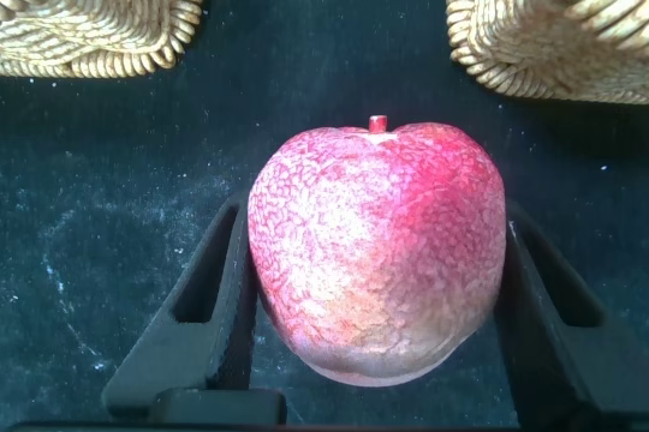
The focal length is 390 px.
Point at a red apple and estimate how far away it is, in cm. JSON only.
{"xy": [376, 222], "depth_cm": 7.9}
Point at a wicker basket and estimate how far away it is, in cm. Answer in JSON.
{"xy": [27, 37], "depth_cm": 10.0}
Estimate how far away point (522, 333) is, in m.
0.09
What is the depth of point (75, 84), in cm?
13.0
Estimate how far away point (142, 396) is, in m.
0.07
